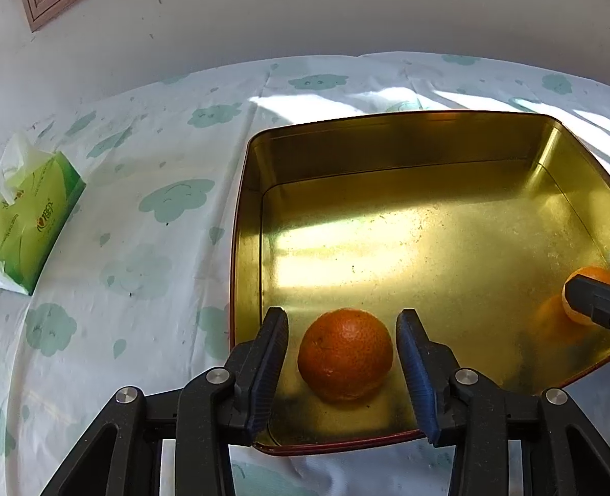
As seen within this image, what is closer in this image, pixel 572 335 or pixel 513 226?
pixel 572 335

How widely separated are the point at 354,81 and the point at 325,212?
20.0 centimetres

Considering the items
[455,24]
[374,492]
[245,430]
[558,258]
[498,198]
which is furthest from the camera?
[455,24]

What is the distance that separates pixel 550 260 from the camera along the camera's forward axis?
15.9 cm

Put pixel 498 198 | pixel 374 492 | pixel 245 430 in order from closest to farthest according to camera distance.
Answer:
pixel 245 430 → pixel 374 492 → pixel 498 198

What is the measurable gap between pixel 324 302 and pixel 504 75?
38.7 cm

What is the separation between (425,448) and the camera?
117 mm

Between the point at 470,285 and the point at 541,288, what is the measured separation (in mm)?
50

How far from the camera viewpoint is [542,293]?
14.8 centimetres

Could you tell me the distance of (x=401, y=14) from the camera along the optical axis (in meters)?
0.401

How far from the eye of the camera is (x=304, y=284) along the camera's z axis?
0.584 ft

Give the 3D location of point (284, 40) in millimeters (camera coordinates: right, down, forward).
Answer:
(-45, -359, 463)

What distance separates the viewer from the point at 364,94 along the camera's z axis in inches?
11.66

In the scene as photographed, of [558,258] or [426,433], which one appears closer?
[426,433]

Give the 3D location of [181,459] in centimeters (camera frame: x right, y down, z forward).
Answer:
(-2.6, 4.2, 4.9)

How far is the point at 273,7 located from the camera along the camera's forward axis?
41.4 cm

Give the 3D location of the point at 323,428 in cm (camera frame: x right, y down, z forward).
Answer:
(0.7, 8.5, 13.1)

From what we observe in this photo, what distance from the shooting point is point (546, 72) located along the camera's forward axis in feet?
1.005

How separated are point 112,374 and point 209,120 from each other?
0.258 m

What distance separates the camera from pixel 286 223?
8.12 inches

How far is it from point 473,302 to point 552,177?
0.484 ft

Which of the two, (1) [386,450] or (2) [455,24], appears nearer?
(1) [386,450]

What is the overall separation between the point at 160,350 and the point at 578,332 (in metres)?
0.247
